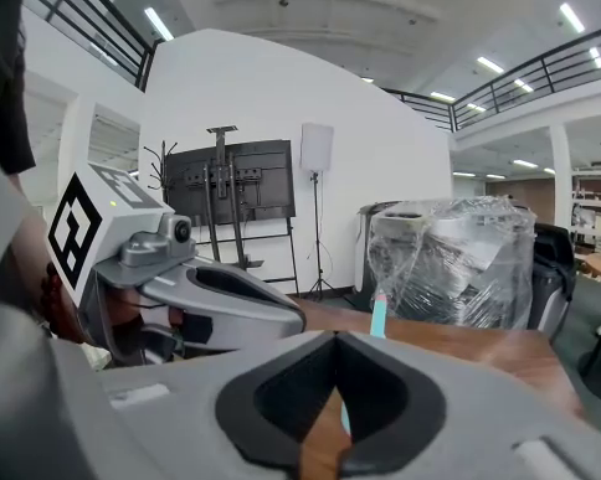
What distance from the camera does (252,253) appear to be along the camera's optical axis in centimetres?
175.0

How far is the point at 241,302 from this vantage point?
113 mm

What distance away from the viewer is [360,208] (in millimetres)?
1696

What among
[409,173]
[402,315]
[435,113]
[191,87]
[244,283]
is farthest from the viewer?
[435,113]

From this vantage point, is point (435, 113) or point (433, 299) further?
point (435, 113)

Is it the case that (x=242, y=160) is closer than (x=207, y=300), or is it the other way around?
(x=207, y=300)

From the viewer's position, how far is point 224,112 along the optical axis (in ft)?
4.948

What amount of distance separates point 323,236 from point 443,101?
181.03 inches

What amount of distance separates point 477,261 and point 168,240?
0.674m

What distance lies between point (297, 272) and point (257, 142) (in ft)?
4.056

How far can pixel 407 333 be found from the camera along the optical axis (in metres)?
0.387

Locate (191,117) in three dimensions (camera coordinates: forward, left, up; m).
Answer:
(1.473, 1.034, 1.097)

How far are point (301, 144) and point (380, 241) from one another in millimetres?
1154

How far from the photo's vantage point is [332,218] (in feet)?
5.813

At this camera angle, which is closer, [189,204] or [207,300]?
[207,300]

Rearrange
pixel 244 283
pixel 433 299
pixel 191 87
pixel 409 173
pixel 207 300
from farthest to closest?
1. pixel 409 173
2. pixel 191 87
3. pixel 433 299
4. pixel 244 283
5. pixel 207 300

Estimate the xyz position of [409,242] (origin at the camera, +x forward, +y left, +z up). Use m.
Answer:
(0.516, -0.333, -0.009)

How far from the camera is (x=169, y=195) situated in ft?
4.904

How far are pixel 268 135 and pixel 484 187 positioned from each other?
6855 millimetres

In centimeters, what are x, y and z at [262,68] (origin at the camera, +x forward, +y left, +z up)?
(146.9, 44.2, 165.0)

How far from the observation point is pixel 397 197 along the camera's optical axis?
1.852 metres

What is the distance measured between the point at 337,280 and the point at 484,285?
4.994 feet

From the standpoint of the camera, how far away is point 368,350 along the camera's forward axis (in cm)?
7.7
